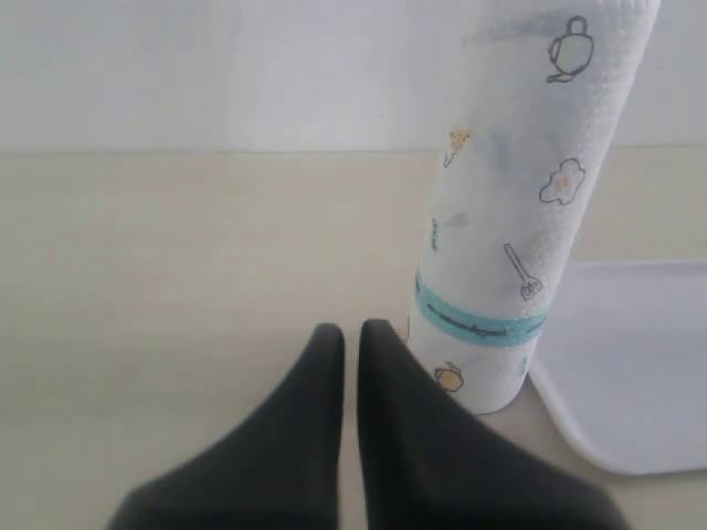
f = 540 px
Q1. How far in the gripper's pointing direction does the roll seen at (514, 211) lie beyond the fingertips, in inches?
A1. 5.9 in.

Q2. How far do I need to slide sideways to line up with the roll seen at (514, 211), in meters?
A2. 0.077 m to the right.

